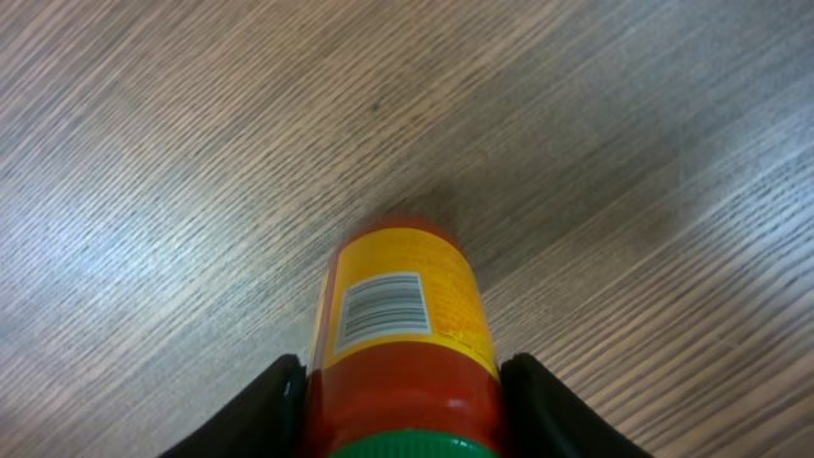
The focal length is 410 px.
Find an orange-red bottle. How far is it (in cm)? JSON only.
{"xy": [405, 386], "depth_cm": 7.5}
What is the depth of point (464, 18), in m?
0.181
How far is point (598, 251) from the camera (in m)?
0.206
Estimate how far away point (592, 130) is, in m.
0.193
